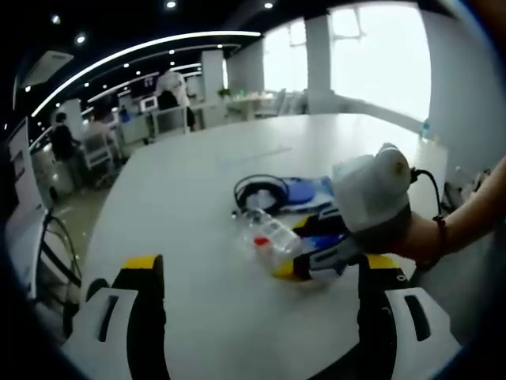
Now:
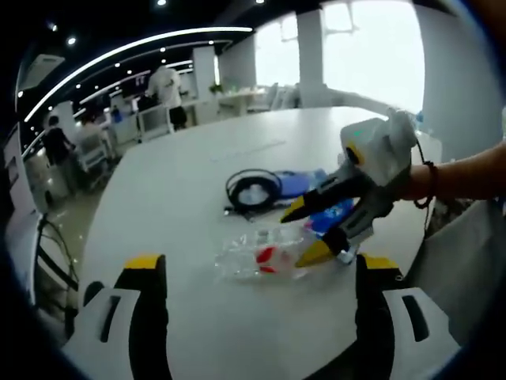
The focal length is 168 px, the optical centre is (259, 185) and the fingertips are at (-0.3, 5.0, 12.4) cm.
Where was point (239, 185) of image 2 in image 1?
[247, 190]
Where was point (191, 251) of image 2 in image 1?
[197, 253]
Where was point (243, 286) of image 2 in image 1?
[249, 289]
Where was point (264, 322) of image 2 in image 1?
[268, 325]
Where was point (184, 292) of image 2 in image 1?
[187, 293]
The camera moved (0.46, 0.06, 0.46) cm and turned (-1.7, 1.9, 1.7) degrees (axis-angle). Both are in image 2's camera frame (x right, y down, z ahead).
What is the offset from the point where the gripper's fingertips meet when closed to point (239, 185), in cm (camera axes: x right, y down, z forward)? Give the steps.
Same point in image 1: (247, 190)
Lens distortion: small
Without the rotation = (247, 190) rotated by (1.7, -1.9, -1.7) degrees = (241, 185)
Disparity in x = 241 - 239 = 2 px, too small to triangulate
Depth: about 37.2 cm
Right of the camera = (x - centre x) * depth / focal length = (239 - 259) * 37.2 / 168 = -4.4 cm
Down from the camera = (y - centre y) * depth / focal length = (185 - 185) * 37.2 / 168 = 0.0 cm
From the fingertips = (right, down, depth) - fingertips = (-4.4, 0.0, 37.2) - (-0.3, 5.0, 12.4) = (-4.1, -5.0, 24.8) cm
Is that point where the fingertips would close? no
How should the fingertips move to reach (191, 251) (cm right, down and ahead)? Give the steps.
Same point in image 1: (197, 253)
Lens distortion: too large to triangulate
Depth: about 25.6 cm
Right of the camera: about -11.6 cm
Down from the camera: about 11.3 cm
From the fingertips = (right, down, depth) - fingertips = (-11.6, 11.3, 25.6) - (-0.3, 5.0, 12.4) = (-11.3, 6.3, 13.2) cm
Is that point where the fingertips would close? no
